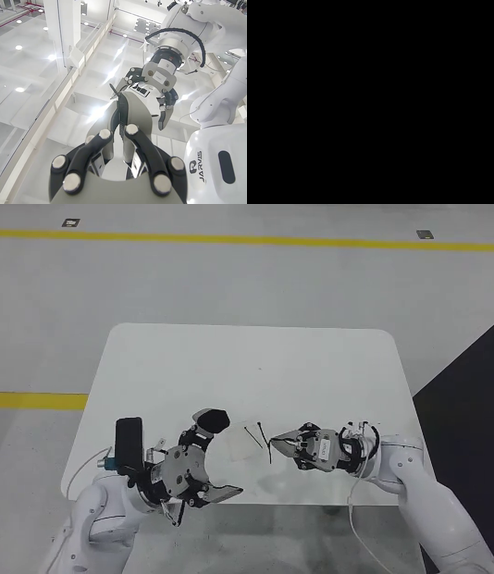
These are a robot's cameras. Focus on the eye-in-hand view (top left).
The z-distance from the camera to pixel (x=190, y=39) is 10 inches.
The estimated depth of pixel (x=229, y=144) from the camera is 12 inches.
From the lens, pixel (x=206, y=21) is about 11 inches away.
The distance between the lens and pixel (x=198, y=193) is 12 inches.
